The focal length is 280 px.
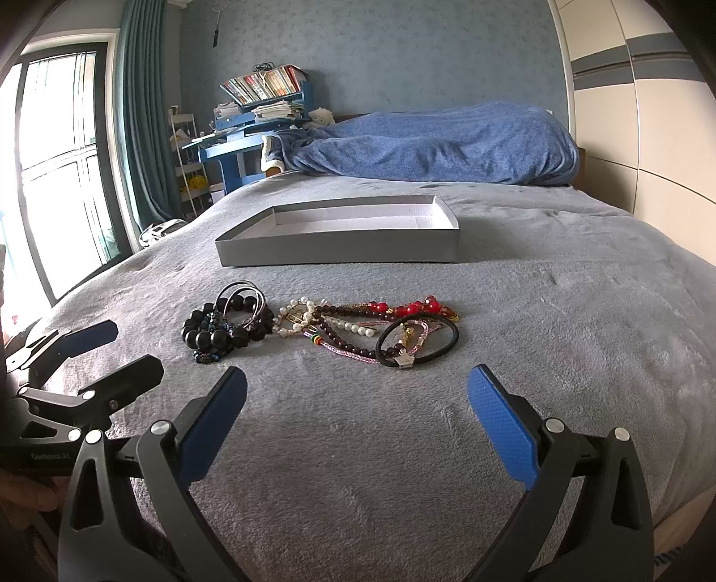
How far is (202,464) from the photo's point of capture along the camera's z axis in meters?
0.06

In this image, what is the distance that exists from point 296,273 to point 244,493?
0.23m

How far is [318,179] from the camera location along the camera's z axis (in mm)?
1051

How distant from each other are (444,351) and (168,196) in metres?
2.33

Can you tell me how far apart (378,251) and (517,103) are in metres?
1.36

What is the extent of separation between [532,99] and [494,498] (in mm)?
2219

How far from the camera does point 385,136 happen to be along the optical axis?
3.568 ft

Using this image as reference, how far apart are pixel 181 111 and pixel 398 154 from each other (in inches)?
83.43

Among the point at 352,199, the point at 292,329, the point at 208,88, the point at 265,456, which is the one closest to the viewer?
the point at 265,456

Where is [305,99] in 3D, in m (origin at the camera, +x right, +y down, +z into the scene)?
(-0.331, -1.317, 1.508)

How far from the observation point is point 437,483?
9.3 cm

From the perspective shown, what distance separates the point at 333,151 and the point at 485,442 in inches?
47.40

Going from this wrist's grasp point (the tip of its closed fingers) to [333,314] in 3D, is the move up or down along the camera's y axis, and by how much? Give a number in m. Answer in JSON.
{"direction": "up", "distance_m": 0.021}

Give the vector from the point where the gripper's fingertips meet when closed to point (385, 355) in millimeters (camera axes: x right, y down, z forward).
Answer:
(18, 2, 40)

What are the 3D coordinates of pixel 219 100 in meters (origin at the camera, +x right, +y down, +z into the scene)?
(-1.104, -1.589, 1.638)

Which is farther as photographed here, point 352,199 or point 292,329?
point 352,199

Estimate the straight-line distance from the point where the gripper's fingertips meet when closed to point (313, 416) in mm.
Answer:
35

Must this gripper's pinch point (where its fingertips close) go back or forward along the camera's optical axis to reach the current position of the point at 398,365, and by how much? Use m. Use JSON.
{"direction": "forward", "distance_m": 0.028}

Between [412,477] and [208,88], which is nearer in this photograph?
[412,477]

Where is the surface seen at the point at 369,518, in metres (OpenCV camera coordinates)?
(0.006, 0.089, 0.083)

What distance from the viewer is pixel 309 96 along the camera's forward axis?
5.067 feet

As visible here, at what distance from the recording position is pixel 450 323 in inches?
7.26

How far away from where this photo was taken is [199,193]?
1.95 metres

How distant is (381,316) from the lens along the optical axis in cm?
20.8

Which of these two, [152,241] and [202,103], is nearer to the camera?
[152,241]

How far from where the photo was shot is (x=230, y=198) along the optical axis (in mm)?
743

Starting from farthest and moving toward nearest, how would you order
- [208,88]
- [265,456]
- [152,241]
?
1. [208,88]
2. [152,241]
3. [265,456]
